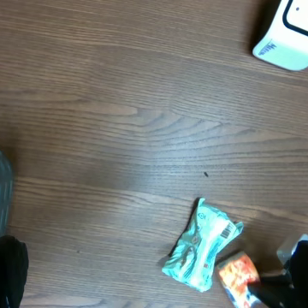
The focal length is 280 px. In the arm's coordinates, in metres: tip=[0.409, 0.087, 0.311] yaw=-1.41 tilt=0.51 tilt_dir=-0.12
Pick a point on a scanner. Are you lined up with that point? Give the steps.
Scanner: at (300, 30)
Going straight down, the gripper lands at: (123, 184)
Error right in the picture ~ 0.234 m
Error up in the picture ~ 0.212 m
Picture right, in the arm's axes = (cos(yaw), sin(yaw)) = (cos(-1.41), sin(-1.41)) = (0.160, -0.987)
Picture up, in the arm's axes = (-sin(yaw), cos(yaw)) = (0.987, 0.160)
Move = error right * picture right + error up * picture up = 0.234 * (0.160, -0.987) + 0.212 * (0.987, 0.160) = (0.247, -0.197) m
Goal = tip + move = (0.409, 0.087) + (0.247, -0.197) = (0.656, -0.110) m
Distance to move = sqrt(0.247**2 + (-0.197)**2) = 0.316 m
Lined up (within 0.02 m)? 0.316 >= 0.02, so no
